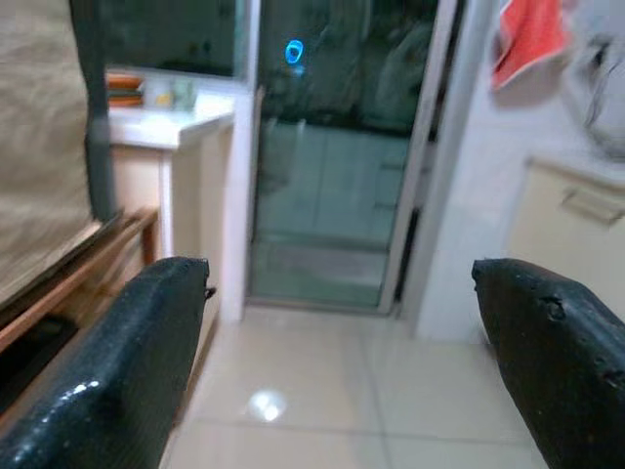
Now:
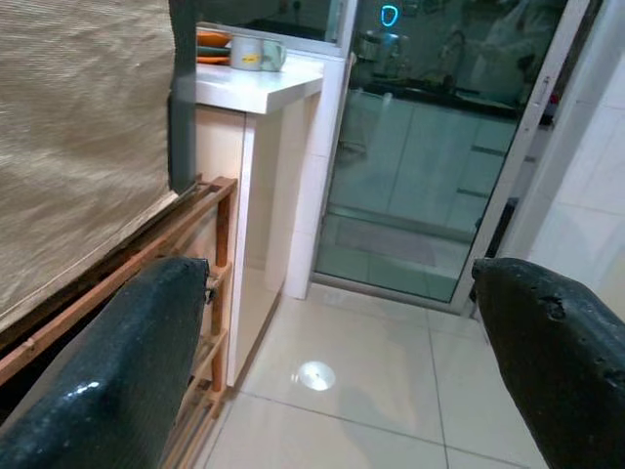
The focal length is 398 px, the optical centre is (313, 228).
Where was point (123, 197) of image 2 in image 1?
[48, 228]
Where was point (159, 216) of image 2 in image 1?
[83, 246]
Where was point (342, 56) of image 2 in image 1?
[250, 92]
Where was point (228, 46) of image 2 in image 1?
[139, 89]
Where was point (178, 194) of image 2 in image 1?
[101, 225]
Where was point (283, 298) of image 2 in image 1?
[220, 325]
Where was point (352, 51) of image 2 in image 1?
[259, 87]
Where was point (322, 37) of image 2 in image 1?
[230, 76]
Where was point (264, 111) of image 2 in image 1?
[177, 145]
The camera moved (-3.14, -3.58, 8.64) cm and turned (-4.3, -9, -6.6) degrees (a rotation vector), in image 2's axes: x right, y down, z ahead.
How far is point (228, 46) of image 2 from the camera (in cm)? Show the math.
In image 1: (139, 89)
Lens distortion: small
Corrected for the turn = (139, 89) rotated by (4.3, 9, 6.6) degrees = (223, 47)
Shift in x = 223 - 228 = -5 px, too small to triangulate
Depth by eye: about 95.4 cm
